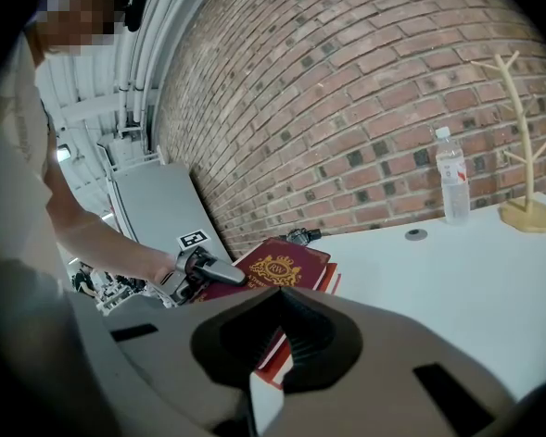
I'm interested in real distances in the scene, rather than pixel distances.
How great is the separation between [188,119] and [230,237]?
3.078 feet

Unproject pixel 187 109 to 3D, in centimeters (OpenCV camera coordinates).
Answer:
(-62.0, -77.6, 77.1)

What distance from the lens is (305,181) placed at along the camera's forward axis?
1.618ft

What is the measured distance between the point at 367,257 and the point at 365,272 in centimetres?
5.2

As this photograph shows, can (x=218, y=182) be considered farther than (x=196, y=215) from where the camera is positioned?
No

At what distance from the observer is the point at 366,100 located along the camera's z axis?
0.869 feet

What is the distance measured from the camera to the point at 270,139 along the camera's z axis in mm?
506

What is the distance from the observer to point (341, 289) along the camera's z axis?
25.3 cm

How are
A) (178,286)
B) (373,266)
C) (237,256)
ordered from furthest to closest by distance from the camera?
(237,256)
(373,266)
(178,286)

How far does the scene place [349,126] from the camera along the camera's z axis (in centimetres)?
32.6

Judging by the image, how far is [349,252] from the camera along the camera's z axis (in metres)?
0.355

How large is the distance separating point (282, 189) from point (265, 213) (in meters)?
0.174

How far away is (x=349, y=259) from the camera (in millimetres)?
327

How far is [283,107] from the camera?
0.418 m

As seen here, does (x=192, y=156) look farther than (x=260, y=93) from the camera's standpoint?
Yes

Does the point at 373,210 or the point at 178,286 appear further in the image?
the point at 373,210

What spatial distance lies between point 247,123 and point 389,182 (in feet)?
1.911

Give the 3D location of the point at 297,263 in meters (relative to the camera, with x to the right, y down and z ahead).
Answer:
(0.041, 0.078, 0.233)

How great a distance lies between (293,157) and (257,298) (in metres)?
0.490

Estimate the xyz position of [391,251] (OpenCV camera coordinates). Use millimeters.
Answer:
(281, 79, 266)

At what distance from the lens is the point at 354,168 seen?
37.1 cm

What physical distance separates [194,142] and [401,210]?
1212 mm

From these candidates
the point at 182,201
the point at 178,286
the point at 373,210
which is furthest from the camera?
the point at 182,201
